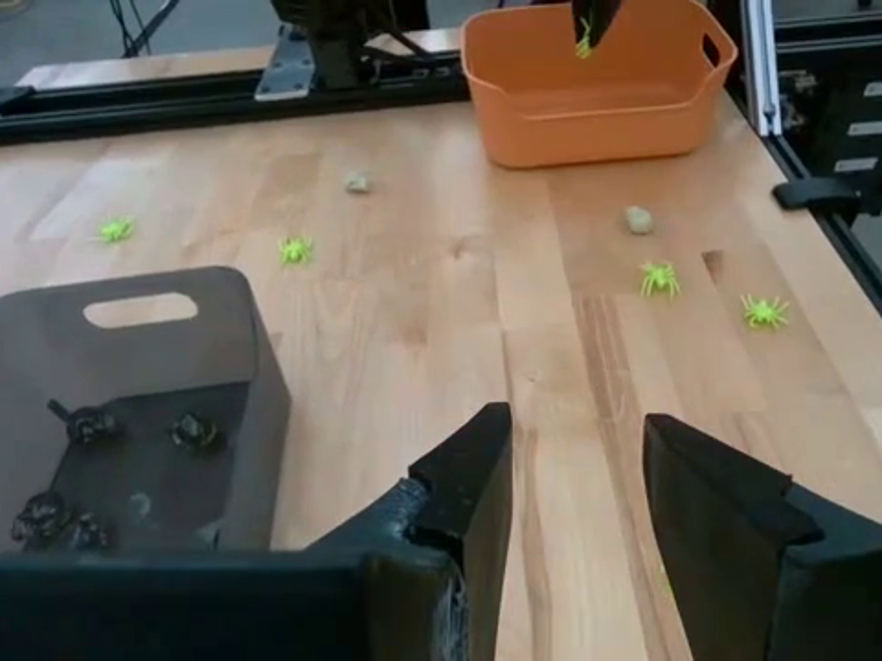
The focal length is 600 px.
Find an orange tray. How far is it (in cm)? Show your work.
Location: (542, 120)
Opposite edges: (470, 92), (728, 69)
Span in the image = sqrt((728 - 470)^2 + (92 - 69)^2) = 259 px
Physical span ≈ 19.3 cm
Depth = focal length * physical span / span in the image = 600 * 19.3 / 259 = 44.7 cm
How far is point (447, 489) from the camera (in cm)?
7.2
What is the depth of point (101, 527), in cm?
28.8
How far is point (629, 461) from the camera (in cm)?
30.6
